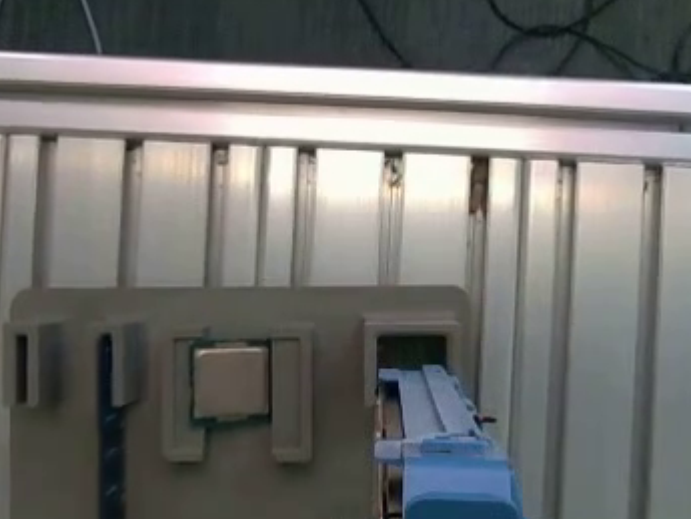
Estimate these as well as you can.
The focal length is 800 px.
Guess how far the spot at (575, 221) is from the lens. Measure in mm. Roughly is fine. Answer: 362 millimeters
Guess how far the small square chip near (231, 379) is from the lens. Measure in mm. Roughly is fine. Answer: 350 millimeters
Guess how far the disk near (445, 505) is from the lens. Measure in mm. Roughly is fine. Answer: 128 millimeters
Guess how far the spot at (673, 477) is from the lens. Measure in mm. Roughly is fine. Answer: 357 millimeters
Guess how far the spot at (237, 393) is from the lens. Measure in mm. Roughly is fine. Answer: 350 millimeters
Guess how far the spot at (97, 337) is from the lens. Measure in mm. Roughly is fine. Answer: 337 millimeters
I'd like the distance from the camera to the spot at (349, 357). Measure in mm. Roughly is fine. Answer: 355 millimeters
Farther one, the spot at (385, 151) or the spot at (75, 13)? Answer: the spot at (75, 13)
